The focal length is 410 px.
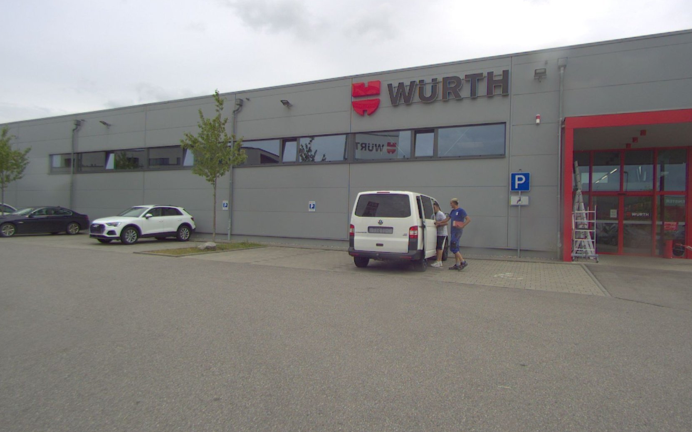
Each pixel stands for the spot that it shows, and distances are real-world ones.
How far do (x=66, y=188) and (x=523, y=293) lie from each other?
2605 centimetres

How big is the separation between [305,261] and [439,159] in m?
6.81

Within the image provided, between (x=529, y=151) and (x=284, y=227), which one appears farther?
(x=284, y=227)

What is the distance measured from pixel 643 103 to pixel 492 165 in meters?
4.53

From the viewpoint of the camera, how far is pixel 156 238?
18101 mm

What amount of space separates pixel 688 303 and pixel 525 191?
7288mm

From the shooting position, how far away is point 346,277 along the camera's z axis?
8.67 m

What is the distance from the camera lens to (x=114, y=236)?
1597 centimetres

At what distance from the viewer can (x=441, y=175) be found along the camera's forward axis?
592 inches

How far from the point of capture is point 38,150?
1002 inches

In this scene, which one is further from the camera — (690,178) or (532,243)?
(690,178)

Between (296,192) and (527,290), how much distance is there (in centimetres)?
1149

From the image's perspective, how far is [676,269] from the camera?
10.7 meters

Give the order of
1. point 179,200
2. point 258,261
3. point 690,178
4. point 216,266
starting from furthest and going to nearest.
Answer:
point 179,200 > point 690,178 > point 258,261 > point 216,266

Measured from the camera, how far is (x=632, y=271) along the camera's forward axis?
10231 mm

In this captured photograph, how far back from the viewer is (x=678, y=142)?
15.4 meters

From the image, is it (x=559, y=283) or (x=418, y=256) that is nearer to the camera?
(x=559, y=283)

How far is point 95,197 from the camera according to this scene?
2298 centimetres

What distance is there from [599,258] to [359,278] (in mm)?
8315

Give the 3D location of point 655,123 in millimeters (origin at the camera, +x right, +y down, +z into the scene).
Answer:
(9365, -2704, 12542)

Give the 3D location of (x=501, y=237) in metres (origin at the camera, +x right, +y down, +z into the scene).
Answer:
(5.36, 0.72, 14.18)

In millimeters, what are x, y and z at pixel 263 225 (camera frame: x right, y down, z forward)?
(-3692, 419, 18263)

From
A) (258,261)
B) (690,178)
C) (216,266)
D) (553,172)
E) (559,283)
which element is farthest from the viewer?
(690,178)
